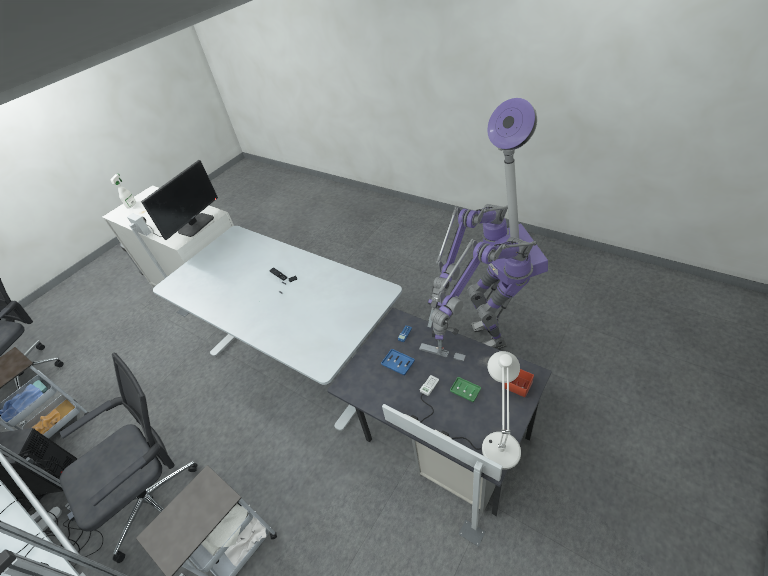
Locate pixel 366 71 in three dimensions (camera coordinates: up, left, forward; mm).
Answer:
(1938, 157, 3937)

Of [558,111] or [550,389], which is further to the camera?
[558,111]

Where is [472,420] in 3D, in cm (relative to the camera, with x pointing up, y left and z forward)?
(-63.3, -42.3, 210.1)

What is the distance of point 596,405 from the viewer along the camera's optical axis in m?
2.829

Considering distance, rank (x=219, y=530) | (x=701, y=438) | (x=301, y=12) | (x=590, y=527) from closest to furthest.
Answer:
(x=219, y=530)
(x=590, y=527)
(x=701, y=438)
(x=301, y=12)

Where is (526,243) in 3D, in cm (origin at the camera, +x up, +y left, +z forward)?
(24.1, -77.2, 238.1)

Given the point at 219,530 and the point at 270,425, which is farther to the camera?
the point at 270,425

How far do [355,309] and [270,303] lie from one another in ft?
1.851

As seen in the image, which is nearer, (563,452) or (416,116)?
(563,452)

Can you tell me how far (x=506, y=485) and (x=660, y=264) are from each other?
2.282 meters

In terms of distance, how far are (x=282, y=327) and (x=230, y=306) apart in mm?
435

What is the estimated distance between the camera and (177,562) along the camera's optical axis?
6.196 feet

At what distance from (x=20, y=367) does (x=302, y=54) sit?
344.5 cm

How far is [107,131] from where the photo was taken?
172.92 inches

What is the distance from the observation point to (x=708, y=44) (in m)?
2.534

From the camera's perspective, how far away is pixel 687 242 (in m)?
3.352

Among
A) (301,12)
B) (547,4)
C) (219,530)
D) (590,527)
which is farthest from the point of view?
(301,12)

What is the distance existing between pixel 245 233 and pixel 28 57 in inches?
137.19

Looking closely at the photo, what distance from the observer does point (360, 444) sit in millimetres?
2848

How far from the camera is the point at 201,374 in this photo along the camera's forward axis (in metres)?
3.414

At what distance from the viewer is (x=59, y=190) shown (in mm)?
4206

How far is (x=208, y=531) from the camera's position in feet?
6.435

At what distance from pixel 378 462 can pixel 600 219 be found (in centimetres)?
261.1
